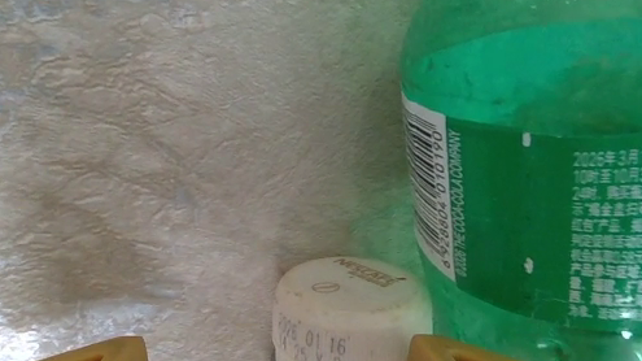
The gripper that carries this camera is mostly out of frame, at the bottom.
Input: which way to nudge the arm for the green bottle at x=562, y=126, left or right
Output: right
